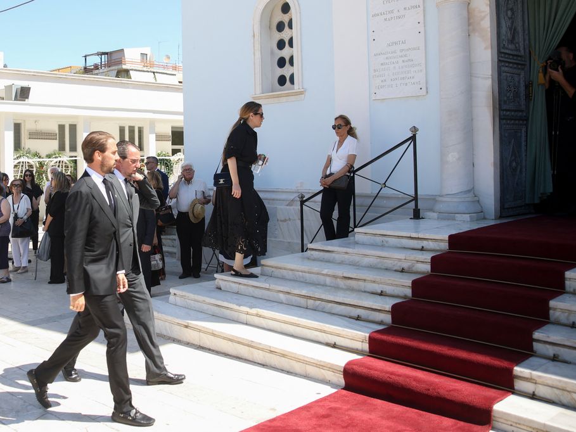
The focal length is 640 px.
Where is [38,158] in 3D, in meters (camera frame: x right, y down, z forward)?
(-8.74, -2.04, 22.15)

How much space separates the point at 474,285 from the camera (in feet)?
18.1

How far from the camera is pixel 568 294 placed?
5208mm

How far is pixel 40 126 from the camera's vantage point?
74.2 feet

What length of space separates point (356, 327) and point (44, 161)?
18.2m

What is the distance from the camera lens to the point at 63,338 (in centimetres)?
682

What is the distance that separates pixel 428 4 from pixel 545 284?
4489mm

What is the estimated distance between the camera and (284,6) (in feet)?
34.7

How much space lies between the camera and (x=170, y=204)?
34.7 ft

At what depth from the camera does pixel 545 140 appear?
8311mm

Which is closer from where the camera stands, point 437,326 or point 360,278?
point 437,326

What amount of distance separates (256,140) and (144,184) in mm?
1735

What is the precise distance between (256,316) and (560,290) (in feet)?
9.12

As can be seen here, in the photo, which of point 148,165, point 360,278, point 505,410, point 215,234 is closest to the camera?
point 505,410

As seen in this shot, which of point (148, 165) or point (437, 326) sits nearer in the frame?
point (437, 326)

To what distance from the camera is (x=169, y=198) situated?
420 inches

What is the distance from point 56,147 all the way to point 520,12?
18.6 m

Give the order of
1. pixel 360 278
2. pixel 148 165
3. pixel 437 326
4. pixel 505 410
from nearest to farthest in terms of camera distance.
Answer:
pixel 505 410 → pixel 437 326 → pixel 360 278 → pixel 148 165

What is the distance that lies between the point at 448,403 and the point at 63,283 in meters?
7.60

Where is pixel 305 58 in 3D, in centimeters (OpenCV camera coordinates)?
(28, -247, 998)

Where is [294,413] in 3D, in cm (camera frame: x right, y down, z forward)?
(5, 143, 460)

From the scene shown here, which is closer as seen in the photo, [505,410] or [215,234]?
[505,410]

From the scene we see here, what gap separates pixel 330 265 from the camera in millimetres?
6938
